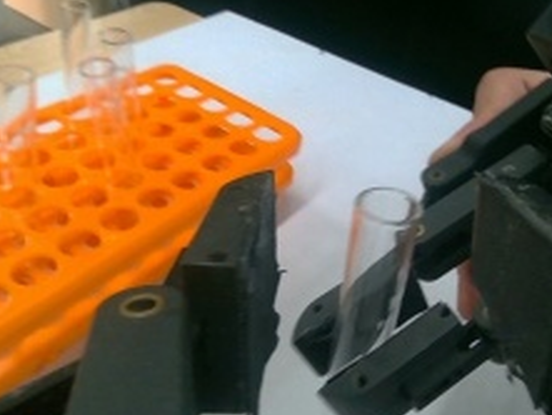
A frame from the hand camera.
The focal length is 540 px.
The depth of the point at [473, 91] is 1.07m.
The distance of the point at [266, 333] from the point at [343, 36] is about 1.23m.
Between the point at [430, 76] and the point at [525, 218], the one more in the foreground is the point at [525, 218].
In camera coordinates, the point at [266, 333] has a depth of 0.09m.
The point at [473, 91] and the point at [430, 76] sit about 0.10m from each other.
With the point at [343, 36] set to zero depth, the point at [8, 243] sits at -0.99m.
